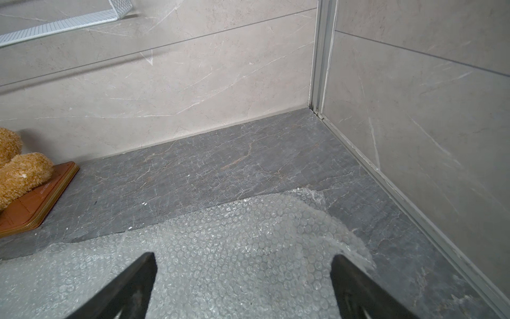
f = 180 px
> How far must I translate sideways so my jaws align with the bubble wrap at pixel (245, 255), in millimetres? No need to be exact. Just the number. Use signs: + is right.
-5
> I want to know how far the bubble wrap is from the camera. Report lengths in millimetres. No need to be exact. Just the number.
281
